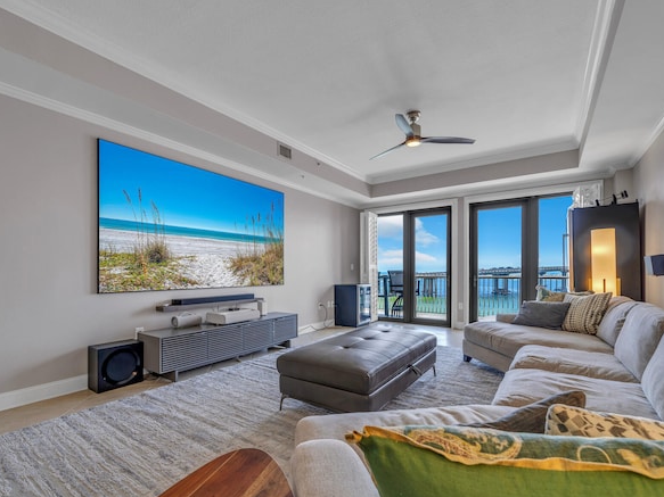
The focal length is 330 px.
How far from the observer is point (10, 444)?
1951 mm

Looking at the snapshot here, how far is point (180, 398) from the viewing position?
2.64 m

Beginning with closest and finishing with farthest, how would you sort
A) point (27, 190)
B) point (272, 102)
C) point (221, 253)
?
point (27, 190)
point (272, 102)
point (221, 253)

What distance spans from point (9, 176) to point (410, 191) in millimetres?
4899

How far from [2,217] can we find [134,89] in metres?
1.39

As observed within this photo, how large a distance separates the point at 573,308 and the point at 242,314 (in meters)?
3.42

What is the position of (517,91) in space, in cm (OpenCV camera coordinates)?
(173, -146, 307)

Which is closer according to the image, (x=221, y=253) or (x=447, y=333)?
(x=221, y=253)

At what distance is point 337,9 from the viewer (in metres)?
2.13

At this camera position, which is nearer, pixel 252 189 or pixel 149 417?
pixel 149 417

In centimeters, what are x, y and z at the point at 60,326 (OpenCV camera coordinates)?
(-228, 66, 275)

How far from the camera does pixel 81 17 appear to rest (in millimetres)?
2198

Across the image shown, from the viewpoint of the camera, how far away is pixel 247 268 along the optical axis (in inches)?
172

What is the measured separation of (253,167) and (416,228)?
3377 millimetres

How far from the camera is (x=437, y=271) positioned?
618 centimetres

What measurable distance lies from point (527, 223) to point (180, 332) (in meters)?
5.12

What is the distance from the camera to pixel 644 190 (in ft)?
11.8

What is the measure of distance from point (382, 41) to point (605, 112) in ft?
6.68

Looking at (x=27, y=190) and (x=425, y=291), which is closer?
(x=27, y=190)

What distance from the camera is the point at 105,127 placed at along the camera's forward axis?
10.0ft

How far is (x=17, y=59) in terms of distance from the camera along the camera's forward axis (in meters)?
2.14

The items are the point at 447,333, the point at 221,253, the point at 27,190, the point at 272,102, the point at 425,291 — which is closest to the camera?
the point at 27,190

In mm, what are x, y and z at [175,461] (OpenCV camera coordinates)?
(-864, 1181, 1798)
